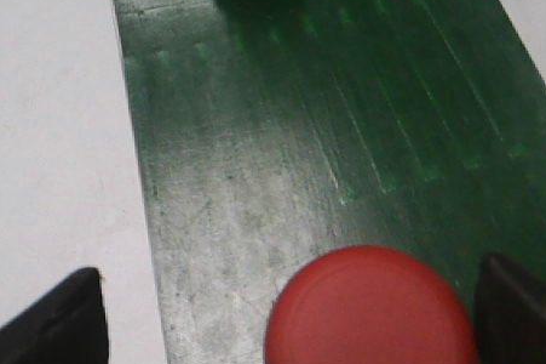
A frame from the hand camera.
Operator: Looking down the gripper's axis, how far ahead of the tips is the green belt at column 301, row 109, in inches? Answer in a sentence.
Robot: The approach-axis offset between the TCP and the green belt at column 301, row 109 is 4.2 inches.
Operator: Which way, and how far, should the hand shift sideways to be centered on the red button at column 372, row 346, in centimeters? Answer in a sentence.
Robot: Laterally, the red button at column 372, row 346 lies away from the gripper tips by 1.3 centimeters to the right.
